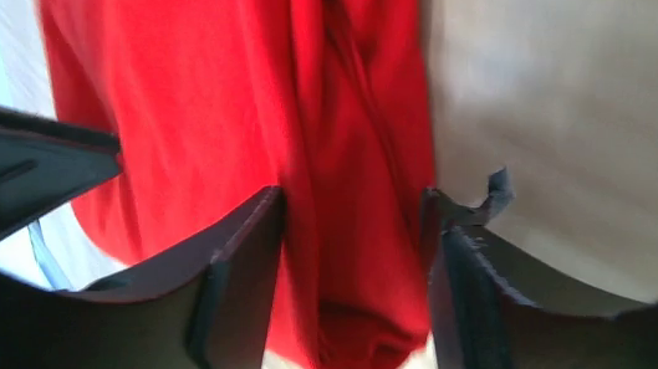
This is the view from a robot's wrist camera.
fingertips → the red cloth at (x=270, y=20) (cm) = 5.7
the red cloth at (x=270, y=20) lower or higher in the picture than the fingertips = higher
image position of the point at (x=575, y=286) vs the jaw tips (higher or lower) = lower
